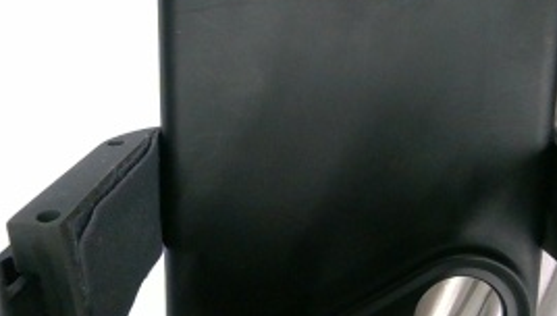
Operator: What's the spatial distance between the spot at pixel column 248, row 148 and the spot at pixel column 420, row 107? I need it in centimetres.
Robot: ~3.2 cm
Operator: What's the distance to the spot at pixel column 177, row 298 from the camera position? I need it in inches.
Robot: About 3.5 in from the camera.
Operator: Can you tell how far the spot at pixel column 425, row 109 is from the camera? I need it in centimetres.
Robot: Roughly 7.8 cm.
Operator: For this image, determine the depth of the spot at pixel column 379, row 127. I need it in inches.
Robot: That's 3.1 in.
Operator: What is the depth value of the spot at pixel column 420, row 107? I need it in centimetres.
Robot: Approximately 7.8 cm.
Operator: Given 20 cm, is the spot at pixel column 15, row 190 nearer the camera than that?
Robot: Yep
